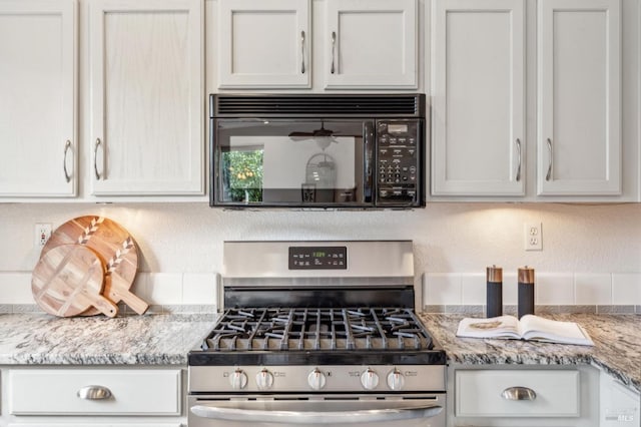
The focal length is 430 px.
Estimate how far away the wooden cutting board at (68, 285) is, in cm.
175.0
